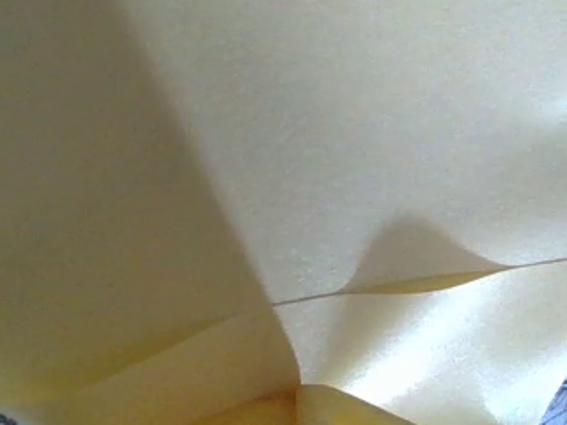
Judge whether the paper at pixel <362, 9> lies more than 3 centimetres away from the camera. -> Yes.
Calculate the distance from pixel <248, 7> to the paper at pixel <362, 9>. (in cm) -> I'd say 1.2 centimetres.
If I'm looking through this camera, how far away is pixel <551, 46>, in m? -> Maybe 0.082 metres.
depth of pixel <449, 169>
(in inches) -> It's 3.3 inches away.
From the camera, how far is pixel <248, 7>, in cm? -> Roughly 6.0 centimetres from the viewpoint.
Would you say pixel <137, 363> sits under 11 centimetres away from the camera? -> Yes.
